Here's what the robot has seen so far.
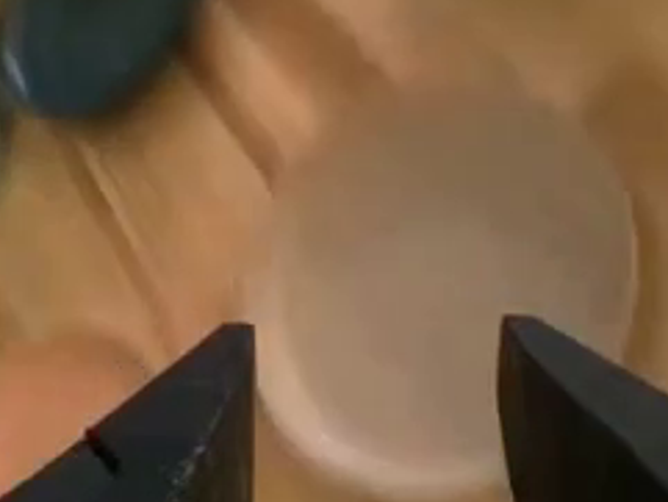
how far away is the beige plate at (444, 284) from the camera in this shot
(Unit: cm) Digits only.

40.9

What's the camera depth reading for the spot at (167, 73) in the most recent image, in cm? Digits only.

54.2

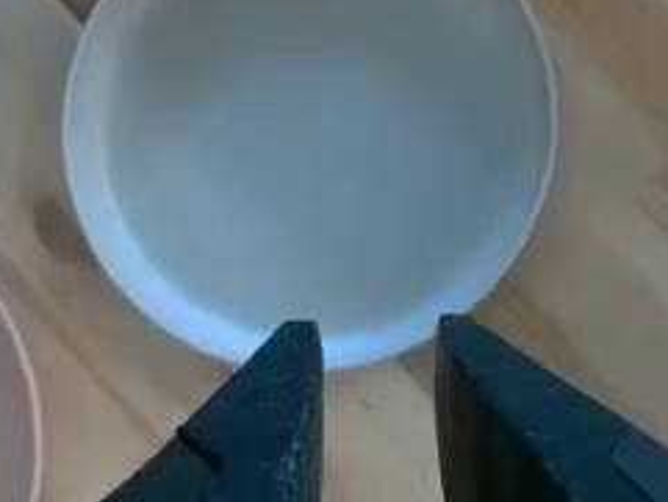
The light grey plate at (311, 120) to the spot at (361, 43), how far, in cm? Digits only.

3.6

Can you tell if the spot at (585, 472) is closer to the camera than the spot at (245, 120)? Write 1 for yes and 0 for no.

1

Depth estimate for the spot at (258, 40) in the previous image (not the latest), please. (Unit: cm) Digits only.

50.8

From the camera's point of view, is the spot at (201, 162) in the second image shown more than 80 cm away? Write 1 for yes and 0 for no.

0

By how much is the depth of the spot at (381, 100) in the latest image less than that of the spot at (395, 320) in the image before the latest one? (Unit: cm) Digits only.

6.5

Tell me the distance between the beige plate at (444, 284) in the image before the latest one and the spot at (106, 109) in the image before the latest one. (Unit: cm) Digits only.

26.5

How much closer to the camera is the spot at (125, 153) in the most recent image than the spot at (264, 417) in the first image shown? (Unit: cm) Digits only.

7.8

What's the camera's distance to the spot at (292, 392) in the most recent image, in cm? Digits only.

8.3

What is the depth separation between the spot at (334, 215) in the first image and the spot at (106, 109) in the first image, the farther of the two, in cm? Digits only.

10.8

